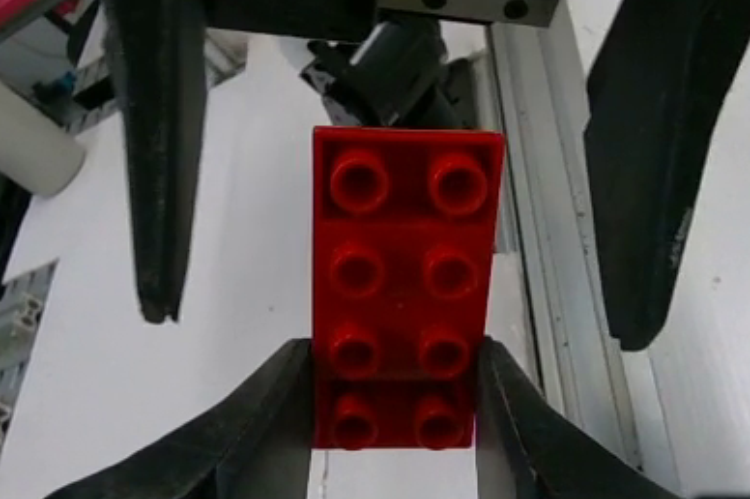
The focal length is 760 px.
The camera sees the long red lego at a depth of 5.1 inches.
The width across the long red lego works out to 1.2 inches.
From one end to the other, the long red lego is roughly 2.3 inches.
